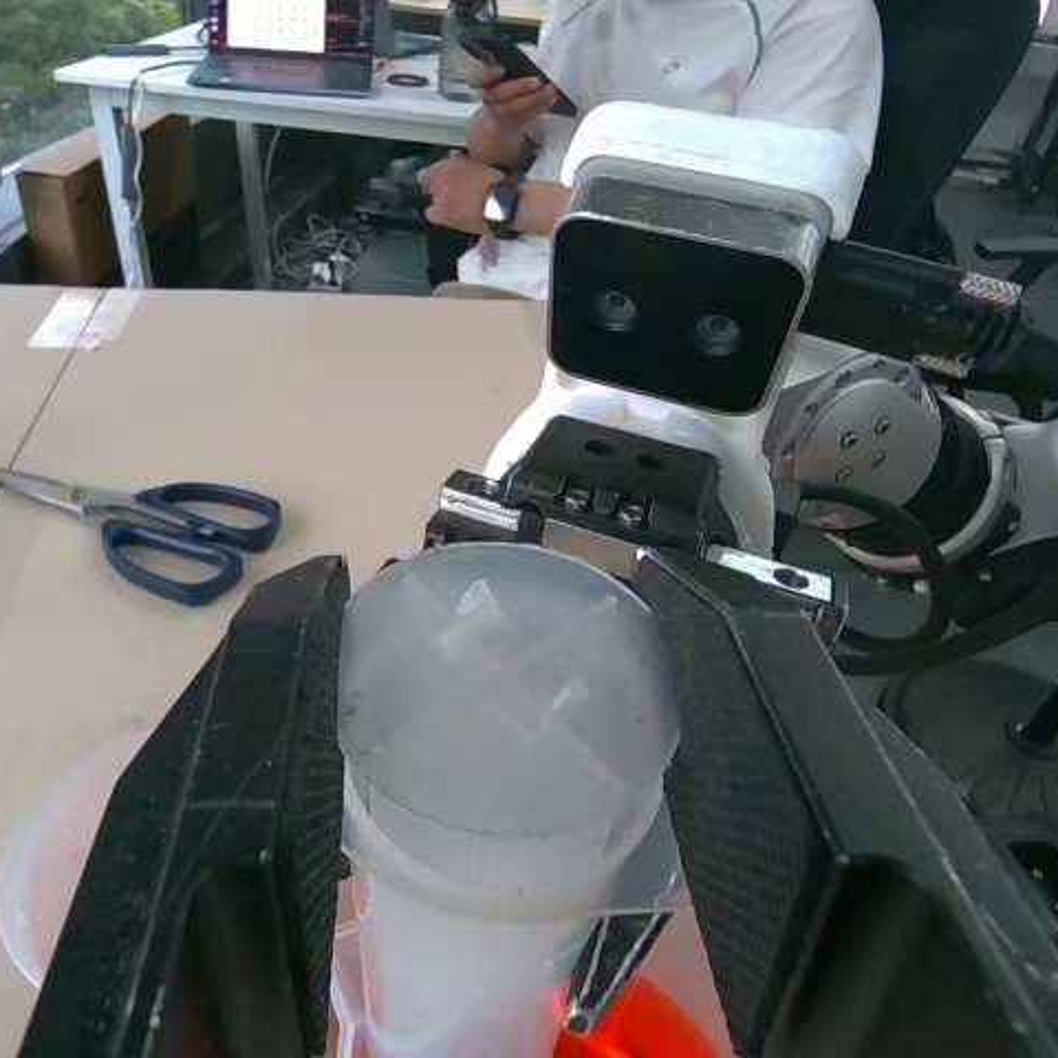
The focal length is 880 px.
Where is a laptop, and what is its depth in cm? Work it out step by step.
Position in the image: (272, 45)
Endpoints: (210, 48), (371, 48)
Apparent span = 371 - 210 = 161 px
Actual span: about 25.7 cm
Depth = focal length * actual span / apparent span = 880 * 25.7 / 161 = 140.5 cm
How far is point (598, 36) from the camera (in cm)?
102.7
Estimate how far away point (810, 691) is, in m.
0.066
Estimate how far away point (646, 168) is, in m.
0.136
